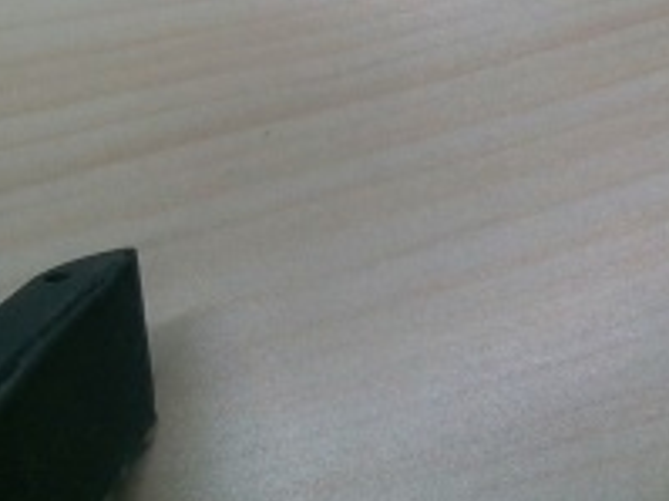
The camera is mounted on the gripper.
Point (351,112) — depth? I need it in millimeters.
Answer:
The camera is 123 millimeters from point (351,112).
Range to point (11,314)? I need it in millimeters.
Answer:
Depth: 74 millimeters.
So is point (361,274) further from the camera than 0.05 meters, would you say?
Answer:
Yes.
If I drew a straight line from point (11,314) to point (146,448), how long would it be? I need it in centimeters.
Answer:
About 3.3 centimeters, straight-line.
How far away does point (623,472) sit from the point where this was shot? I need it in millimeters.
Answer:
93 millimeters from the camera.
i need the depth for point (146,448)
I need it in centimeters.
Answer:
About 10.0 centimeters from the camera.
